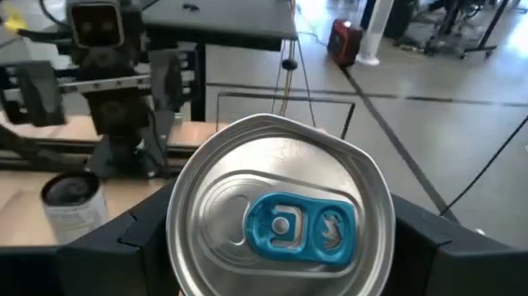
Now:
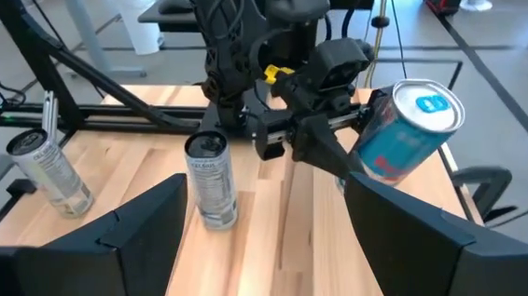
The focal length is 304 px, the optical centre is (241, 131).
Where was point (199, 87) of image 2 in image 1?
[90, 119]
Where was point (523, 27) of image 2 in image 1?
[402, 81]
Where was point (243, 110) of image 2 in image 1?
[140, 146]
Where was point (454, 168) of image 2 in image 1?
hidden
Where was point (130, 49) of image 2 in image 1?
hidden
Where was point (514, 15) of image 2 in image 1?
[395, 70]
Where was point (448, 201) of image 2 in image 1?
hidden
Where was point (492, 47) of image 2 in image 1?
[381, 96]
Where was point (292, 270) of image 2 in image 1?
out of view
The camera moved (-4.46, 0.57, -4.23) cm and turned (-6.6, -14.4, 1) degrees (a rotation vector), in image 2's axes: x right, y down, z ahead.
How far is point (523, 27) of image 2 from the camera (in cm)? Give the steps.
Same point in image 1: (402, 81)
Lens distortion: small
With the camera's turn undone = (402, 81) rotated by (6.6, 14.4, -1) degrees = (524, 26)
Disparity in x = 524 - 523 = 1 px, too small to triangulate
Depth: about 255.5 cm
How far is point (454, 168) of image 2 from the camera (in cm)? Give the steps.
Same point in image 1: hidden, so can't triangulate
Depth: about 48.2 cm
